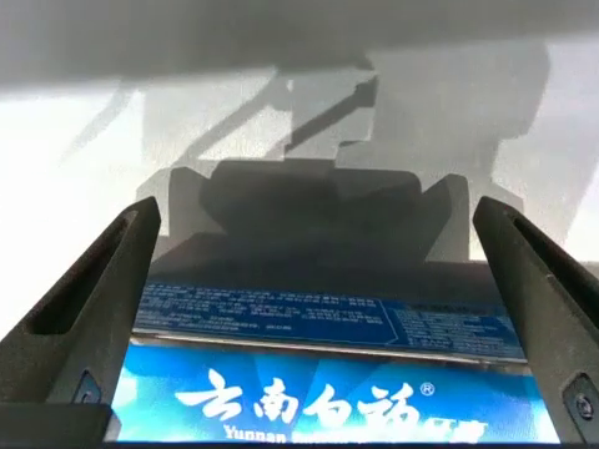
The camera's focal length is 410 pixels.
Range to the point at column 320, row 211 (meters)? 0.151 meters
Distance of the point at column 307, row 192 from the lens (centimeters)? 15.1 centimeters
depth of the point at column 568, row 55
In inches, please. 5.6 inches
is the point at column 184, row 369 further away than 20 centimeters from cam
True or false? false
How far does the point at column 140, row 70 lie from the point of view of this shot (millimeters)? 149 millimeters
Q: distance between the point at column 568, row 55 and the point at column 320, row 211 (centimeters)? 9.9 centimeters
